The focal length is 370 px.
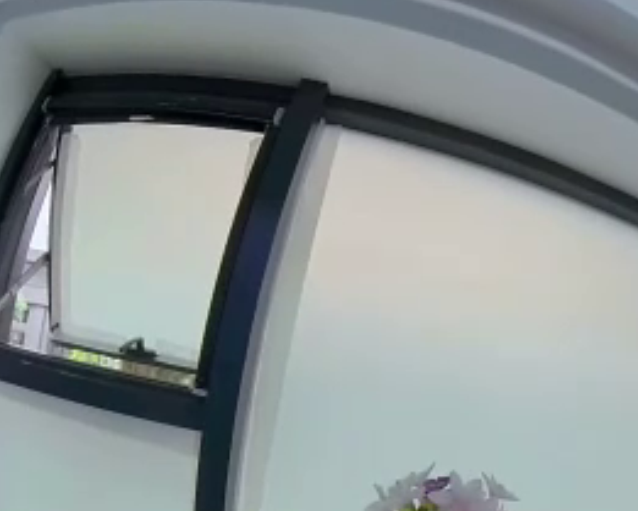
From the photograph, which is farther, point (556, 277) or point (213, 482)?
point (556, 277)

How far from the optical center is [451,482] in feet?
1.206

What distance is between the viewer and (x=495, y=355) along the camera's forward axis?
2.966ft

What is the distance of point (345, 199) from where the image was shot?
1091 millimetres

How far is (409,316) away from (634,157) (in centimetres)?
79.0

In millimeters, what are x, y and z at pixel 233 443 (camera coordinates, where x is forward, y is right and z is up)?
(826, -224, -418)

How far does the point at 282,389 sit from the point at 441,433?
43.8 cm

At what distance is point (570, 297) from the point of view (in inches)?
36.76

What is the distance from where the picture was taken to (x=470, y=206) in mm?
1051

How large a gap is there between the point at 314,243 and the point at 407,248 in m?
0.250

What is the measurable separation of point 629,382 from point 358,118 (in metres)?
1.161

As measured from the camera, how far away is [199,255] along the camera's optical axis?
1101mm

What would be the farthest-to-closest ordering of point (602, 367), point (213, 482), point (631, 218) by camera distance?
point (631, 218) > point (602, 367) > point (213, 482)

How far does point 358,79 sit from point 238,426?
936mm

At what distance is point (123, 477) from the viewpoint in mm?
901

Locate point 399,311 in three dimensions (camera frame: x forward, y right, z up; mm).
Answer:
(973, 208, -144)

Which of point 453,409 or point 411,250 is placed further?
point 411,250

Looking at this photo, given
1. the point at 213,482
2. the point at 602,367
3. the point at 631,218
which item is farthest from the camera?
the point at 631,218

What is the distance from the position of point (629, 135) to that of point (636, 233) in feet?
1.366

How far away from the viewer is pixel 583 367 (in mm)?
860

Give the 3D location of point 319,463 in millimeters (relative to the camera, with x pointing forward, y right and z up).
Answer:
(875, -29, -522)

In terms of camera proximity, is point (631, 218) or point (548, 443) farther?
point (631, 218)

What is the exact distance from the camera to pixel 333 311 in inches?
39.12
